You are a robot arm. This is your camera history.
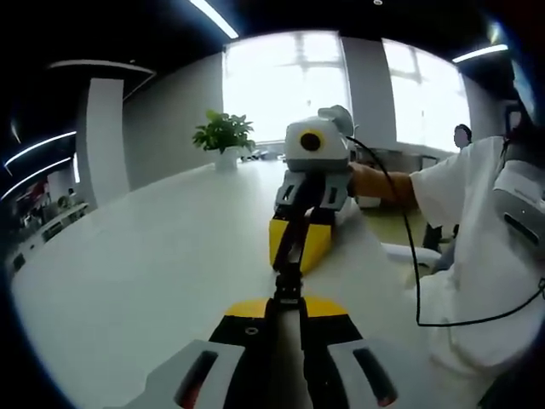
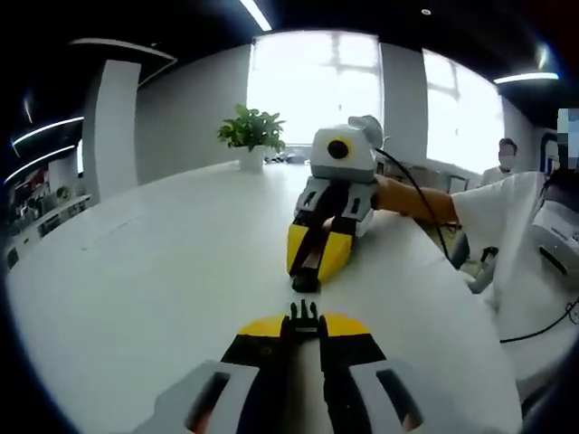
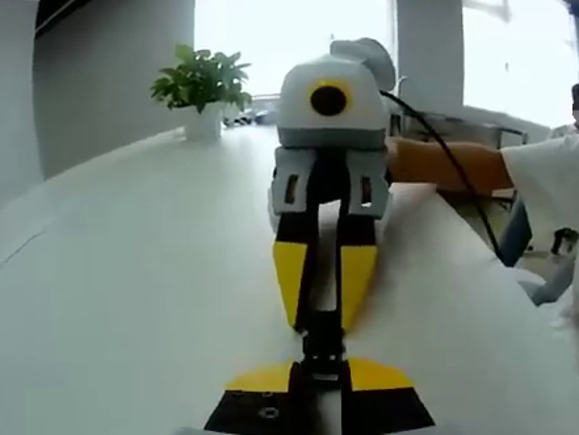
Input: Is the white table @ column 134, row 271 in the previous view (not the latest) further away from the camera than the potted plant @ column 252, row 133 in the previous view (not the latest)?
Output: Nope
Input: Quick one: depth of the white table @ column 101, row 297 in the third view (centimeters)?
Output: 17.9 cm
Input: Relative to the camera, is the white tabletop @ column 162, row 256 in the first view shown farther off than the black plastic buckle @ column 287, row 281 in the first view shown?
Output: Yep
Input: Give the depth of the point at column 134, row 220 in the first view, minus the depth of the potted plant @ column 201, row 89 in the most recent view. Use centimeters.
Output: -49.1 cm
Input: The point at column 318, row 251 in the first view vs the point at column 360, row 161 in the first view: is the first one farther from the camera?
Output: Nope
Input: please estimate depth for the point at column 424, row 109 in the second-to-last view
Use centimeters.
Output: 165.5 cm
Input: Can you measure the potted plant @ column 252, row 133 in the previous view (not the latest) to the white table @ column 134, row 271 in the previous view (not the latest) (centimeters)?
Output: 86.8 cm
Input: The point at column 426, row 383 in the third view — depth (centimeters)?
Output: 10.7 cm
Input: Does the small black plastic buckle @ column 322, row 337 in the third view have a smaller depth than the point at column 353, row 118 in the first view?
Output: Yep
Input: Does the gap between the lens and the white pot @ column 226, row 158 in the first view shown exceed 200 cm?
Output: Nope
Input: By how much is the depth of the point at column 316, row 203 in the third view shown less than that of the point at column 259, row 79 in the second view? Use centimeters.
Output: 167.7 cm
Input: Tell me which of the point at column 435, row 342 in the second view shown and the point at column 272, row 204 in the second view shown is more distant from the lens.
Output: The point at column 272, row 204 in the second view shown
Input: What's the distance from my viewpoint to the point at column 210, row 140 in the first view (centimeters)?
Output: 88.8 cm
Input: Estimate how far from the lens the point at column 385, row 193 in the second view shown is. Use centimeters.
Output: 27.6 cm
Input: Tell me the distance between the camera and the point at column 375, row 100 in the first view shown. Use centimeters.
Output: 172.8 cm
